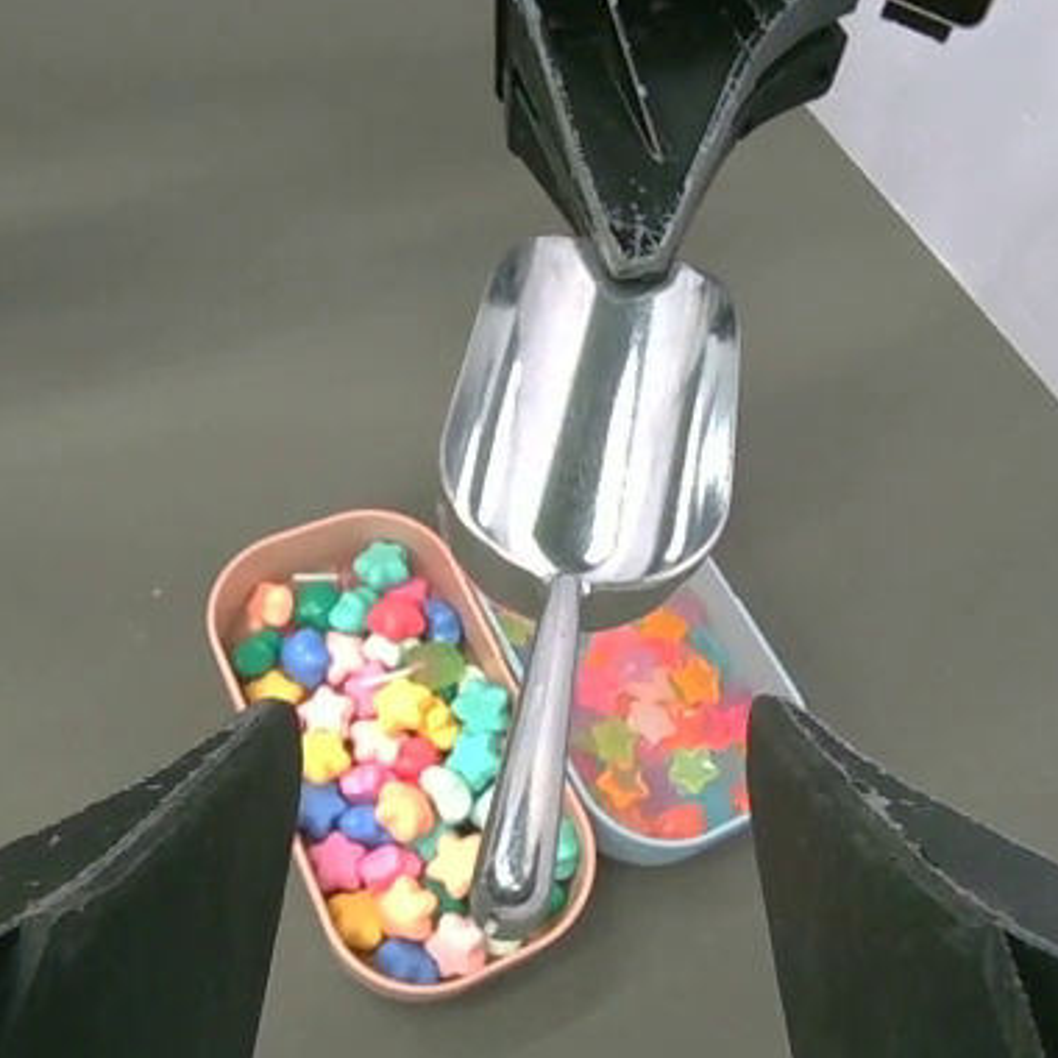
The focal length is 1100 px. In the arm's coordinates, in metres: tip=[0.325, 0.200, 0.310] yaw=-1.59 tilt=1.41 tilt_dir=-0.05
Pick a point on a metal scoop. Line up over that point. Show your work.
Metal scoop: pixel (591, 424)
Going straight down, the gripper lands at: (501, 777)
Gap right in the picture ≈ 0.020 m
Gap up in the picture ≈ 0.086 m
Picture right, in the arm's axes = (cos(yaw), sin(yaw)) = (cos(-1.59), sin(-1.59)) = (-0.019, -1.000)
Picture up, in the arm's axes = (-sin(yaw), cos(yaw)) = (1.000, -0.019)
Move = gap right · picture right + gap up · picture up = 0.020 · (-0.019, -1.000) + 0.086 · (1.000, -0.019) = (0.086, -0.022) m
Goal = tip + move = (0.325, 0.200) + (0.086, -0.022) = (0.411, 0.178) m
Distance to move = √(0.086² + (-0.022)²) = 0.089 m
Lined up already (within 0.02 m)? 0.089 ≥ 0.02, so no
